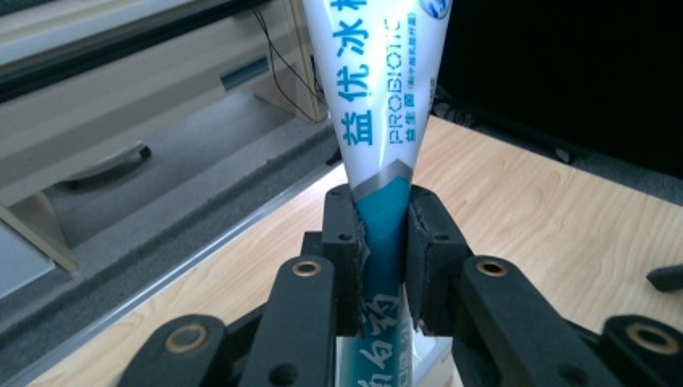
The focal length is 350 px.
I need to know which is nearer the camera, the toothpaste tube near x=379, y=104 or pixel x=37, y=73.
The toothpaste tube near x=379, y=104.
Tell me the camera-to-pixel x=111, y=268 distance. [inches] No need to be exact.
49 in.
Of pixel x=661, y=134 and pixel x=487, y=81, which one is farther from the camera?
Pixel x=487, y=81.
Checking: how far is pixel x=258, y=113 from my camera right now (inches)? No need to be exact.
75 in.
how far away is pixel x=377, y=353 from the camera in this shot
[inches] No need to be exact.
4 in.
